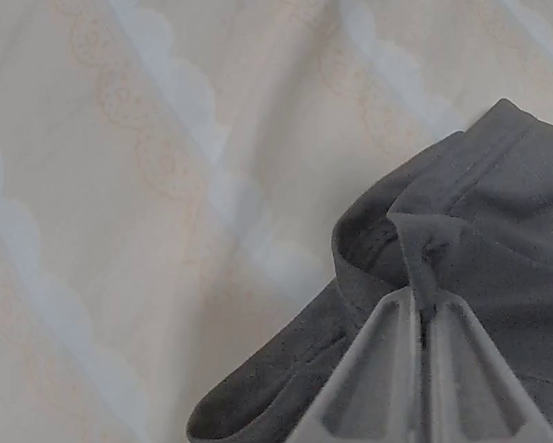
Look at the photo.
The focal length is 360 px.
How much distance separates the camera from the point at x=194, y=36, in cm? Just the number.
12.8
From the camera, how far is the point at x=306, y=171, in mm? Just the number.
124
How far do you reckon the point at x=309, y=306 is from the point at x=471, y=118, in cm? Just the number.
9.1
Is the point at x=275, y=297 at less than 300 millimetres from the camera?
yes
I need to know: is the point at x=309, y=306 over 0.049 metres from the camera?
yes
